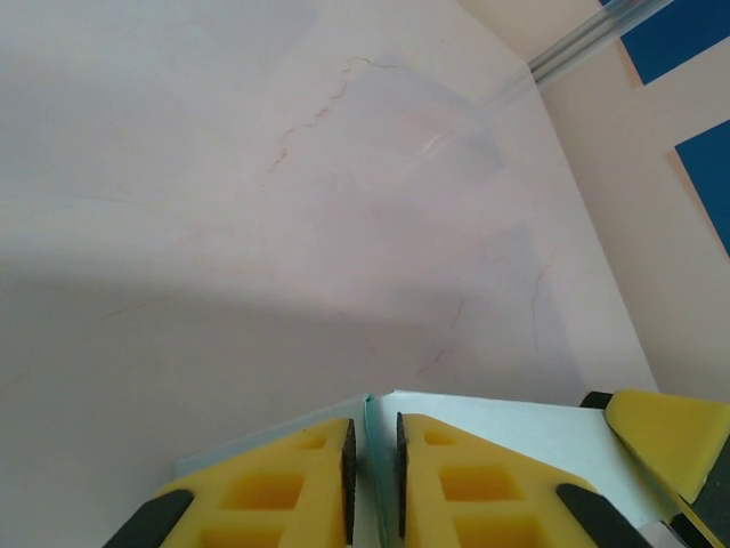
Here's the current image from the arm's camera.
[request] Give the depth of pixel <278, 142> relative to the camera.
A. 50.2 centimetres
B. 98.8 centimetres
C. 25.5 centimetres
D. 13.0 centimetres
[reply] C.
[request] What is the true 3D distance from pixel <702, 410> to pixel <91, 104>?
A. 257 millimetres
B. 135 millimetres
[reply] A.
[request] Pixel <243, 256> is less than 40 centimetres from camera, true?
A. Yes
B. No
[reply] A.
